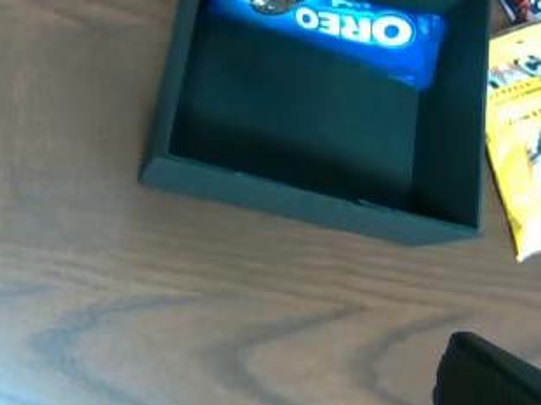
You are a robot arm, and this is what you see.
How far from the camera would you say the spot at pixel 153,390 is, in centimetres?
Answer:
Roughly 35.5 cm
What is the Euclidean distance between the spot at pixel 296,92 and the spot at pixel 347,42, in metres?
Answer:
Roughly 0.050 m
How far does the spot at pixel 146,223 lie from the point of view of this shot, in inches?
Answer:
Roughly 14.6 in
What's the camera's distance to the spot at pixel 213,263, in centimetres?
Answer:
Roughly 38.1 cm
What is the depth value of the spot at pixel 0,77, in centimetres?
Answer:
Roughly 35.1 cm
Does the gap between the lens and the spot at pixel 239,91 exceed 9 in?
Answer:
Yes
